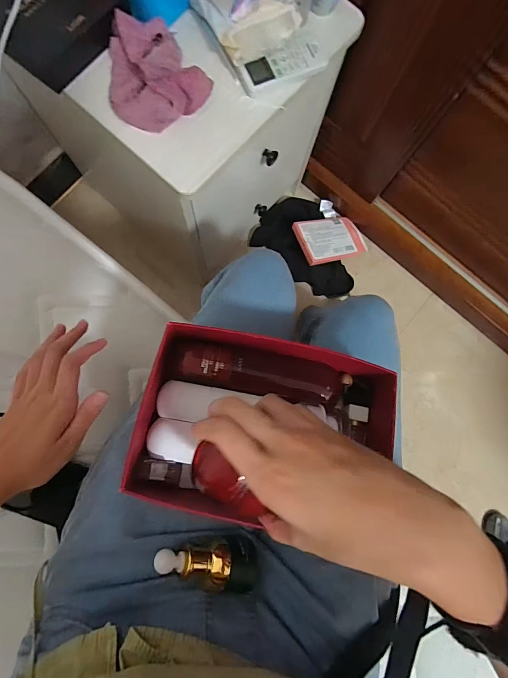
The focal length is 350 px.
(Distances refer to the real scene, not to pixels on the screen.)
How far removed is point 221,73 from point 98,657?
0.66 meters

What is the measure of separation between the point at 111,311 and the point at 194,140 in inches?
10.32

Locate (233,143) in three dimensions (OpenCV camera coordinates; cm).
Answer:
(-2.9, -27.6, 49.1)

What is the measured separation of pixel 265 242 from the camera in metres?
0.99

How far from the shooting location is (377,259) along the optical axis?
3.228 feet

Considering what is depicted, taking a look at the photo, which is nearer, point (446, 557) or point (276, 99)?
point (446, 557)

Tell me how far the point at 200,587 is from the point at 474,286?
3.125 feet

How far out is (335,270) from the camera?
0.95 m

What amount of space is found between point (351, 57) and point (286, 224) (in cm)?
40.1

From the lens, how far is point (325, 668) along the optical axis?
29.9 cm

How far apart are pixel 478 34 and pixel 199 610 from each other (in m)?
0.80

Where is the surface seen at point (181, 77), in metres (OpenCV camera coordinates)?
(-0.094, -0.341, 0.454)

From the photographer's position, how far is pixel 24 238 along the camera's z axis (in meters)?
0.47

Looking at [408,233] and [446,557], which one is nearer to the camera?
[446,557]

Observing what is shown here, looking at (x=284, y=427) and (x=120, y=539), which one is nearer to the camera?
(x=284, y=427)

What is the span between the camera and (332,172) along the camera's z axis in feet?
2.93

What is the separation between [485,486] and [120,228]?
4.054ft

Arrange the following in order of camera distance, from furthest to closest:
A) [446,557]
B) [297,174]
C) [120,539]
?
[297,174], [120,539], [446,557]

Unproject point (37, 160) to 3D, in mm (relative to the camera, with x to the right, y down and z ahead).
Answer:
(-500, -412, 802)

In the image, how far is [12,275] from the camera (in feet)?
1.51

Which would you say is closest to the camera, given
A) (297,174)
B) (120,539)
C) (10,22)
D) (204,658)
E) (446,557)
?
(446,557)

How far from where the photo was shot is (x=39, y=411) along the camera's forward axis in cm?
31.8

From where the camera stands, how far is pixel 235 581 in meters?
0.32
